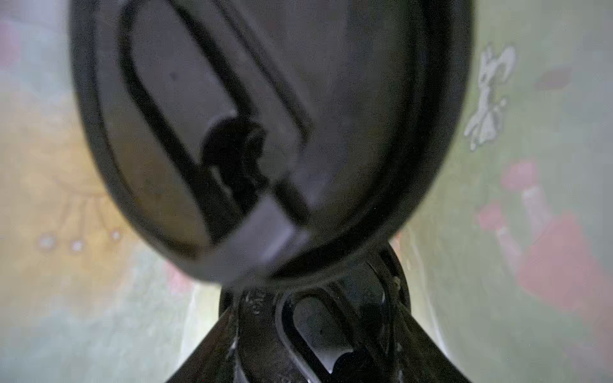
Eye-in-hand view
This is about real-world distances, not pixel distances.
- How far do you reckon pixel (240, 292) is from pixel (387, 357)?
- Around 5.7 centimeters.
- Could you tell me how far apart pixel (199, 365) and pixel (240, 349) really are?
- Around 2.1 centimeters.
- distance from camera to pixel (218, 332)?
- Around 7.0 centimeters.
- Say the depth of pixel (232, 345).
- Around 7.7 centimeters.
- How far are pixel (232, 345) and pixel (245, 344) from each other?
- Around 0.4 centimeters.
- how far away is pixel (240, 292) from the camera in this shot
- Around 8.5 centimeters.
- How far does the camera sit from pixel (387, 357)?
- Around 7.1 centimeters.
- please estimate depth for pixel (199, 365)
- Around 5.9 centimeters.
